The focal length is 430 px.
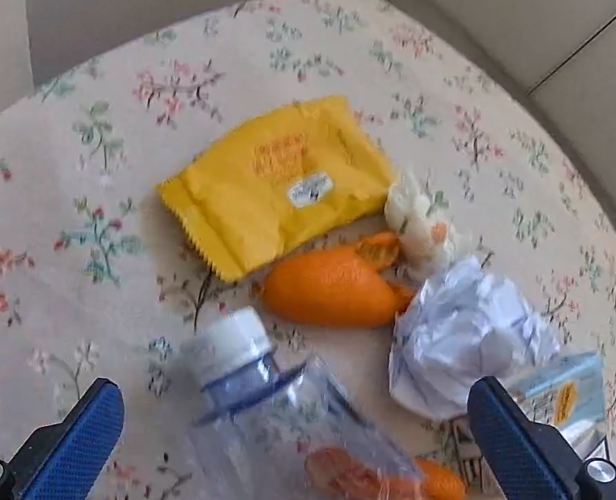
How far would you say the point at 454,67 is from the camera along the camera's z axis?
1.075 feet

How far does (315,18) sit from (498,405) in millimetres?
298

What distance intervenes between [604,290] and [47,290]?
1.314 ft

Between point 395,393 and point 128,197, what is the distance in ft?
0.500

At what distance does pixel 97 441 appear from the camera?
3.34 inches

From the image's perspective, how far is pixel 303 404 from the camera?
0.463 feet

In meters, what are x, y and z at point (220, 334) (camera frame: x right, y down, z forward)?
(-0.029, 0.028, 0.139)

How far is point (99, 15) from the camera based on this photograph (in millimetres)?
331

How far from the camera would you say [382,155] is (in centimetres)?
23.7

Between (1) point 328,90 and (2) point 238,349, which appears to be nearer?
(2) point 238,349

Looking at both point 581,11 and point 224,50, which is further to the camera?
point 581,11

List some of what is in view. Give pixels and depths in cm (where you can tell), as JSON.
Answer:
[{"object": "yellow wrapper", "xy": [278, 184], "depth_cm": 20.8}, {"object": "crushed clear plastic bottle", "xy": [319, 476]}, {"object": "crumpled paper ball", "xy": [471, 340], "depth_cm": 16.6}, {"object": "light blue carton", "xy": [566, 401], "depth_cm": 20.9}]

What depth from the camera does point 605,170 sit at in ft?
2.510

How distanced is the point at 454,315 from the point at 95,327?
15.3 centimetres

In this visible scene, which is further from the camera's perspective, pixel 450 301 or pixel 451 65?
pixel 451 65

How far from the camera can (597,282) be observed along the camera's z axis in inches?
11.95

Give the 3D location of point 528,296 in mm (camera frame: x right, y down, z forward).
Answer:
(147, 30, 257)

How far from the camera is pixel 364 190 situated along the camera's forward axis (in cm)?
22.1
